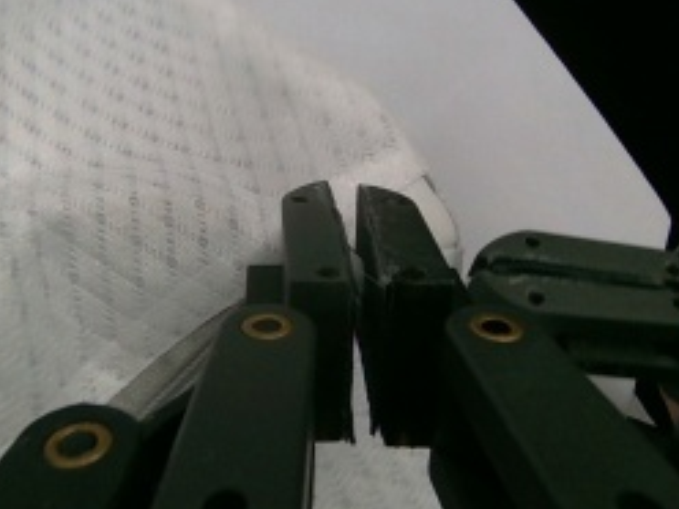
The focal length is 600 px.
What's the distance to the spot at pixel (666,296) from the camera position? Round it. approximately 12 centimetres
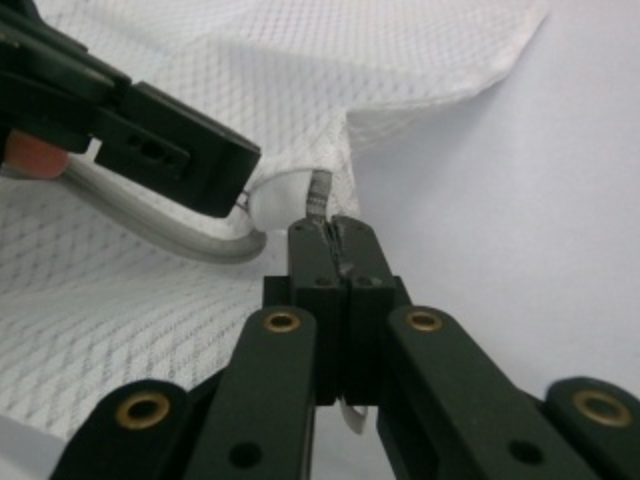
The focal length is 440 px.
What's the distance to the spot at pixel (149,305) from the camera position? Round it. approximately 15 centimetres
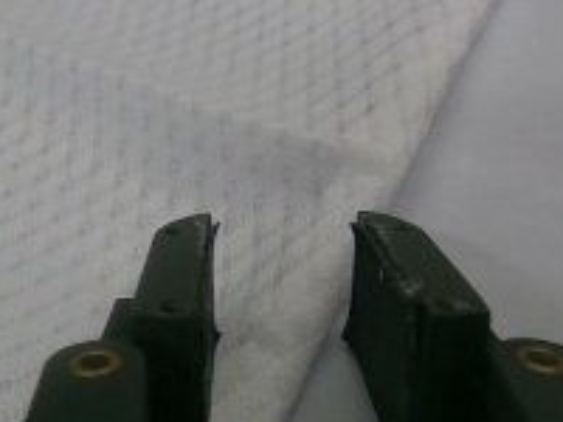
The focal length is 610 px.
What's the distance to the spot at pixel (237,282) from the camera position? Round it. approximately 12 centimetres
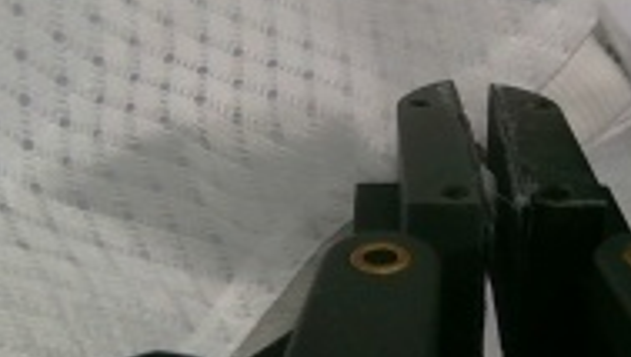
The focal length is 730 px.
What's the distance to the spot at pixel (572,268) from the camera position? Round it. approximately 7 centimetres
